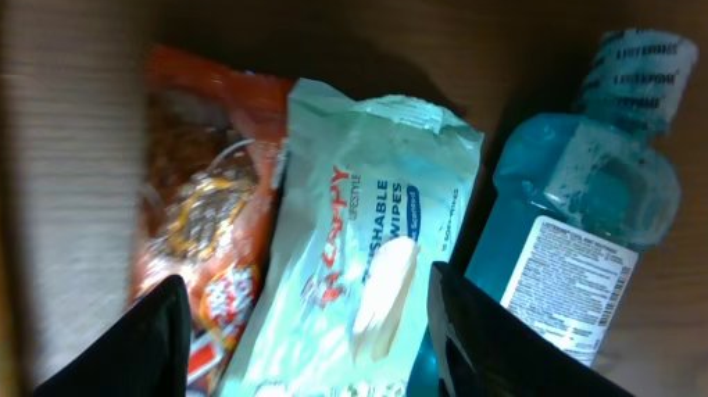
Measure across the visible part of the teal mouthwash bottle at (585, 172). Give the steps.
Real size ≈ 6.9 cm
Edge pixels: (514, 131), (670, 222)
Apparent size = √((670 − 514)² + (222 − 131)²) = 181 px
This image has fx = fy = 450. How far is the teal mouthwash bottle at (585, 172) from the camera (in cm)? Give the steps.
Distance = focal length × real size / apparent size = 450 × 6.9 / 181 = 17.2 cm
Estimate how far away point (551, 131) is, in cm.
16.8
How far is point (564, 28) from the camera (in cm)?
18.8
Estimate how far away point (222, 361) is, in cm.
14.3
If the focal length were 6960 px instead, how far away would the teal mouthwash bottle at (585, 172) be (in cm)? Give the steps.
Distance = focal length × real size / apparent size = 6960 × 6.9 / 181 = 265.3 cm
